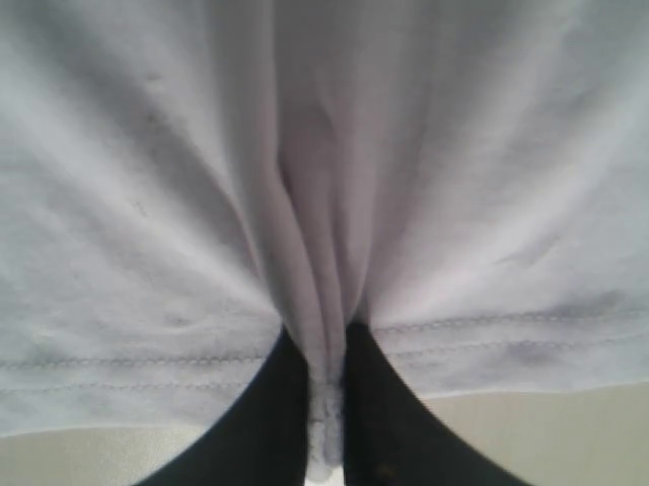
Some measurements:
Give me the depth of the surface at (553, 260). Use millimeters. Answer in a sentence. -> In camera coordinates, the surface at (553, 260) has a depth of 111 mm.
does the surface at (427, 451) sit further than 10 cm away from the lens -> no
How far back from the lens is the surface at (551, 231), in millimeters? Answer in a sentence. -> The camera is separated from the surface at (551, 231) by 107 mm.
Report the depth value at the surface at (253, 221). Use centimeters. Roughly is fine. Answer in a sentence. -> The surface at (253, 221) sits 10 cm from the camera.
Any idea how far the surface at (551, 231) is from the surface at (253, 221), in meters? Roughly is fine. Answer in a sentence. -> The distance of the surface at (551, 231) from the surface at (253, 221) is about 0.06 m.
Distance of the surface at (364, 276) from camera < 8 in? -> yes
